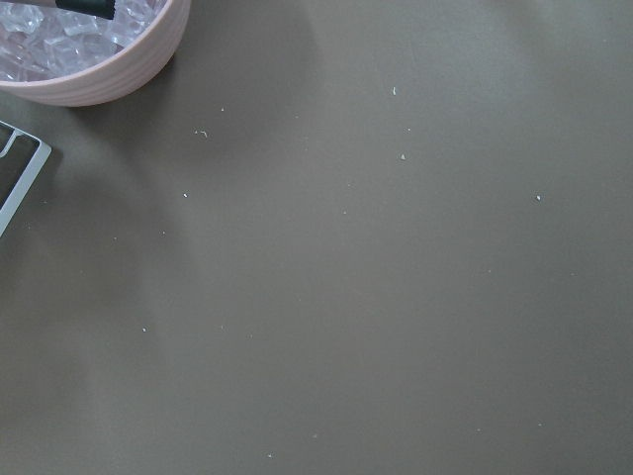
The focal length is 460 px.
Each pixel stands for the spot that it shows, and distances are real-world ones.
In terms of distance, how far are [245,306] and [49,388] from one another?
0.525 feet

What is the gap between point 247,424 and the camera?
342 millimetres

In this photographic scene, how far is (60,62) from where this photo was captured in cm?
34.4

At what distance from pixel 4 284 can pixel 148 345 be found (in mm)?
128

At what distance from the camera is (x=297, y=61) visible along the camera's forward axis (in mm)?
398

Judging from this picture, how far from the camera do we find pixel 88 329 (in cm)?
35.7

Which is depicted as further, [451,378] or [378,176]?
[378,176]

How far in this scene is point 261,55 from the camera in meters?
0.40

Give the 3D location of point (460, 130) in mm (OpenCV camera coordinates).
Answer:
(120, -92, 385)

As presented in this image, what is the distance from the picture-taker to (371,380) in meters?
0.35

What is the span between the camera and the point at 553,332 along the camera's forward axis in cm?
35.2

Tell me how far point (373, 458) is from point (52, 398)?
0.24 meters

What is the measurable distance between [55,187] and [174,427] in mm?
216

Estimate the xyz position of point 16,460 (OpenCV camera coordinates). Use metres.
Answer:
(-0.223, 0.164, 0.339)

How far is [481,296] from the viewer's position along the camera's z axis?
0.36 m

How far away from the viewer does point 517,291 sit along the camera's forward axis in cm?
35.8

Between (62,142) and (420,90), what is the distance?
306mm

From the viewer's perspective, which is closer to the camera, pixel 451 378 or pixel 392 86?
pixel 451 378

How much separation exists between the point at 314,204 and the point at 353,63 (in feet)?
0.43

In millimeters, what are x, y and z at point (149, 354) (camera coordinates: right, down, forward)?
(-128, 88, 353)

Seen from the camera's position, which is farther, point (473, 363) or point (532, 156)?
point (532, 156)
